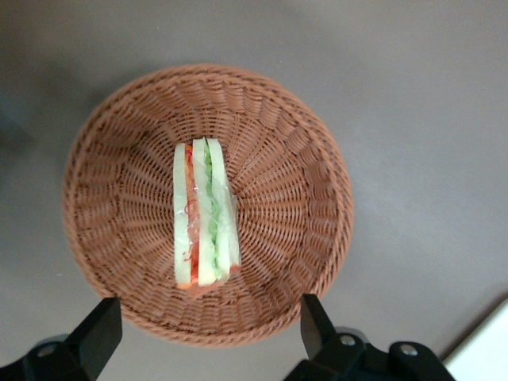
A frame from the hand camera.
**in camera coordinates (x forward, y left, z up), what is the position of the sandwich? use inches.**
(9.8, 1.5, -1.7)

